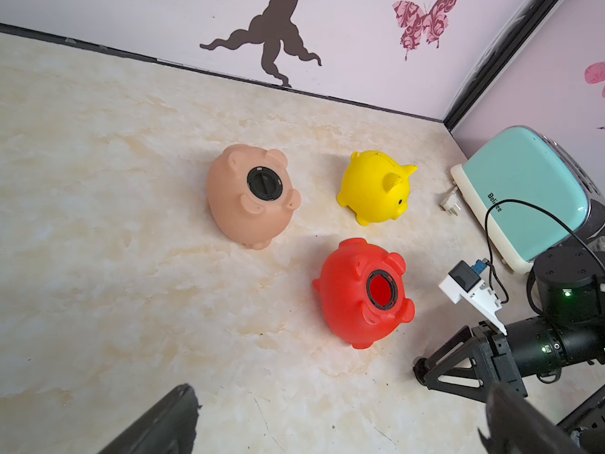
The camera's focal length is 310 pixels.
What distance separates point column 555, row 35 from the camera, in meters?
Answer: 0.691 meters
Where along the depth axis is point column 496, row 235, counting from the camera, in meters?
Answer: 0.598 meters
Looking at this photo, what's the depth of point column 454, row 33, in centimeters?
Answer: 74.3 centimeters
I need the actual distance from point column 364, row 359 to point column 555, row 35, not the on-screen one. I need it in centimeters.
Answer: 87.1 centimeters
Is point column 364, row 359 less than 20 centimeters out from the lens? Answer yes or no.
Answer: No
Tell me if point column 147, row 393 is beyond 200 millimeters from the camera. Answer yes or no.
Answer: Yes
